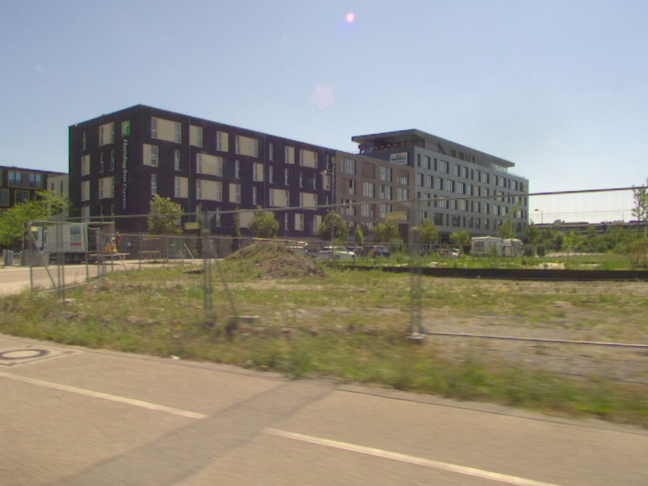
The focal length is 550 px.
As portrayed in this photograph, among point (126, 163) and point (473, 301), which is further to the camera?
point (126, 163)

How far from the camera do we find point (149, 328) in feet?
26.3

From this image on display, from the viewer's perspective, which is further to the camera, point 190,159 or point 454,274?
point 190,159

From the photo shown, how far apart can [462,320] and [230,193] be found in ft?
197

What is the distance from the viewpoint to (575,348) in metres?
7.19

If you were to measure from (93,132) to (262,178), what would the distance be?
21859mm

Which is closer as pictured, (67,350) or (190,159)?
(67,350)

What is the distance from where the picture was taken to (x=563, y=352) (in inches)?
295

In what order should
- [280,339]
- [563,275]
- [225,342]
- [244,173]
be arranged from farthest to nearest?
[244,173] > [563,275] > [225,342] > [280,339]

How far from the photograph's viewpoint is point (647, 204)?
117 ft

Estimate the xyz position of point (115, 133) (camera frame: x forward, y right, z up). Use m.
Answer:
(60.74, -23.73, 12.01)

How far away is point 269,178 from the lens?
7419 centimetres

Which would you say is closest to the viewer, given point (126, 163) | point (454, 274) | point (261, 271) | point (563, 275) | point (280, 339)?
point (280, 339)

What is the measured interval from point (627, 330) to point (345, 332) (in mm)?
6020

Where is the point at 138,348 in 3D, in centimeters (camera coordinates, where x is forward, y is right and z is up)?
(702, -244, -133)

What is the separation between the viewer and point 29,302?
10.1 m

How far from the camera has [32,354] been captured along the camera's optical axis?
6.66 m

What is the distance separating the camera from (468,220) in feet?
25.7

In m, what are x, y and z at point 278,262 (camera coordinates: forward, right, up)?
(26.39, -2.24, -0.90)

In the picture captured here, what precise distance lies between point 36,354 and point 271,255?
20.6 meters

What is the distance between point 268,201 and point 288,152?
8175 millimetres

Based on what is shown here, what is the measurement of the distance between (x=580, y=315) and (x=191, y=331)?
967cm

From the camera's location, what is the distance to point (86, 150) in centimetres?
6468
